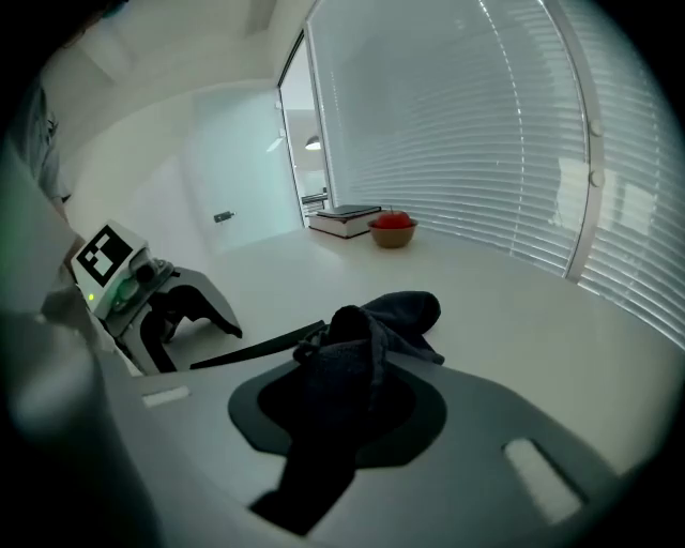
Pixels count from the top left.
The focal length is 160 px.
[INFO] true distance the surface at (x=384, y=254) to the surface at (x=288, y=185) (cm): 171.3
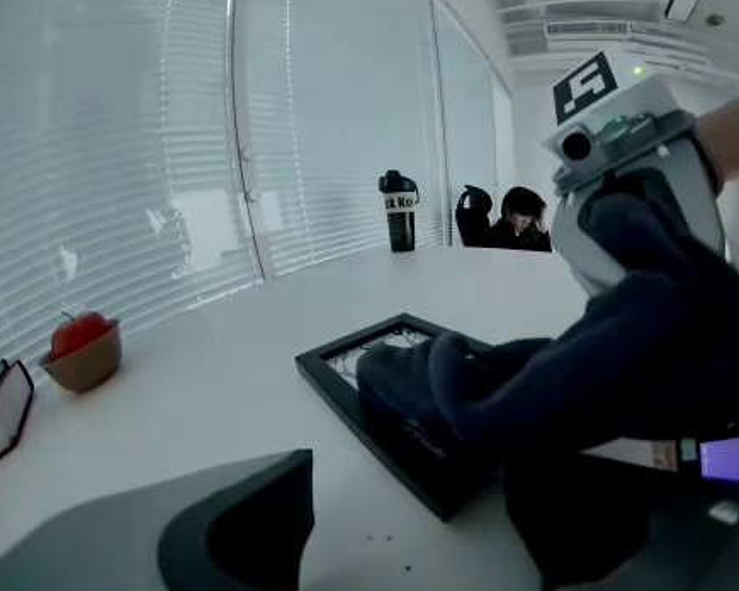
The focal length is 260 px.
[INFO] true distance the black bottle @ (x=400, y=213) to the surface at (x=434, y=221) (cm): 57.6
